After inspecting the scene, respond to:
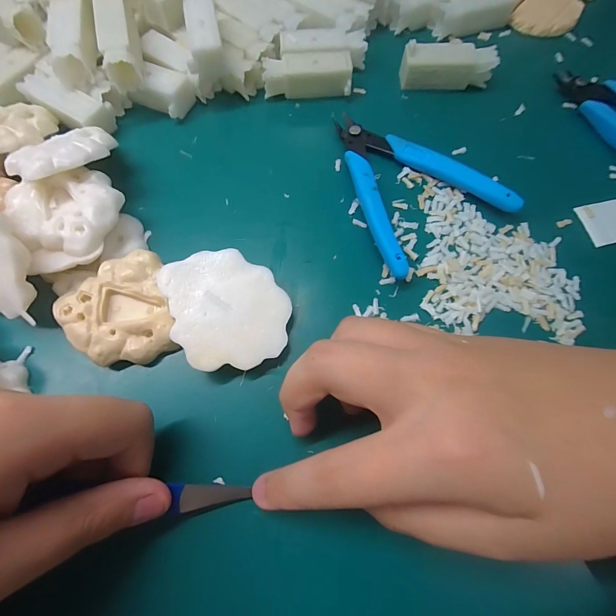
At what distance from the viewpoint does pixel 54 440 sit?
10.2cm

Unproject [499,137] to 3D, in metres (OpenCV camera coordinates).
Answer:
(0.131, -0.117, 0.220)

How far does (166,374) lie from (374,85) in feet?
0.795

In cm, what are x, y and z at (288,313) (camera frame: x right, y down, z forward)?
(-1.0, 0.3, 16.8)

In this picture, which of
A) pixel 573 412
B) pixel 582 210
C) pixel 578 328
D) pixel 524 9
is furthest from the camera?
pixel 524 9

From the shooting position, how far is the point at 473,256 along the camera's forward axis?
18.6 cm

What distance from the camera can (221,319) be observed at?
16.0cm

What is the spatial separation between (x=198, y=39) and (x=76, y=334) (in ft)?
0.621

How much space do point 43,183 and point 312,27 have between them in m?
0.209

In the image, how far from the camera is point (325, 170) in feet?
0.691

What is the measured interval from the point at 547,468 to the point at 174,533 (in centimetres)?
14.6

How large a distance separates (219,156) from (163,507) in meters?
0.202

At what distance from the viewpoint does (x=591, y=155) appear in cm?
21.4

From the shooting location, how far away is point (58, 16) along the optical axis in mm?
204

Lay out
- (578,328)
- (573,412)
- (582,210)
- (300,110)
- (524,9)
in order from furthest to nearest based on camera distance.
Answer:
1. (524,9)
2. (300,110)
3. (582,210)
4. (578,328)
5. (573,412)

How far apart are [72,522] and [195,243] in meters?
0.140

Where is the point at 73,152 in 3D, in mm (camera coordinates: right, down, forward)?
(-124, -82, 169)

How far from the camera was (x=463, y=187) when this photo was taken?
200mm

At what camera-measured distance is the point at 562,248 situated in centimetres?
18.8

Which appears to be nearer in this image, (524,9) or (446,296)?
(446,296)

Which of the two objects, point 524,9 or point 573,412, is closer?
point 573,412

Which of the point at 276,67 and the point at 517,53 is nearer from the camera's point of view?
the point at 276,67

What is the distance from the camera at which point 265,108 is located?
23.0 centimetres
